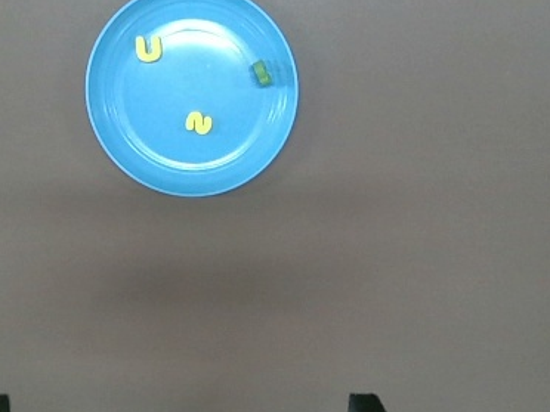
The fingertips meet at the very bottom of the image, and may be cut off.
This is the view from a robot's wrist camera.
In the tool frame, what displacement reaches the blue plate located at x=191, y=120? Left by 1.6 centimetres, then up by 9.4 centimetres, then forward by 40.2 centimetres.
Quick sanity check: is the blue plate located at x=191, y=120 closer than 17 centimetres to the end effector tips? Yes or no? No.
